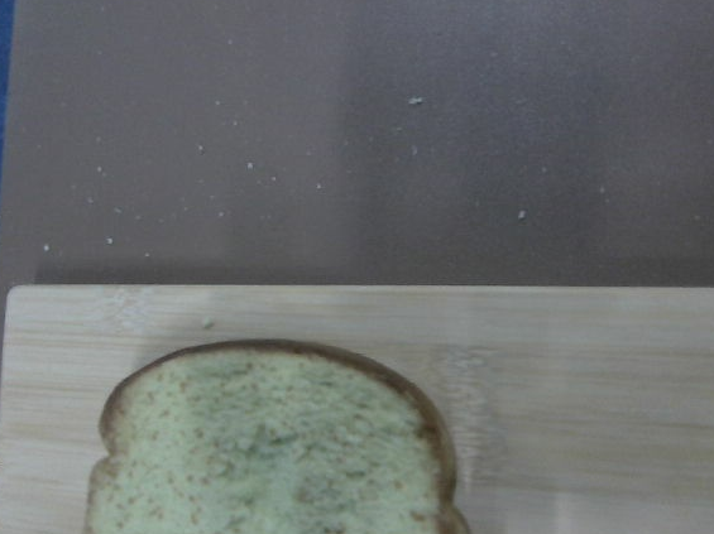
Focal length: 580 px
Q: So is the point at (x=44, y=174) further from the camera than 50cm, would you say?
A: Nope
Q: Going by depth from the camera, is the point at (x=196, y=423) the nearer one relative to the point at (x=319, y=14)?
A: Yep
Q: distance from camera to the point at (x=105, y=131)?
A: ~22.4cm
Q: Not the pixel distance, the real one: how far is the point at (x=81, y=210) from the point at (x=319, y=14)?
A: ~11.6cm
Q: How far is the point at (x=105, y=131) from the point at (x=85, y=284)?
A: ~5.9cm
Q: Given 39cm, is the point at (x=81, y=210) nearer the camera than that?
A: Yep
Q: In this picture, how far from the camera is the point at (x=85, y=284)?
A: ~22.0cm
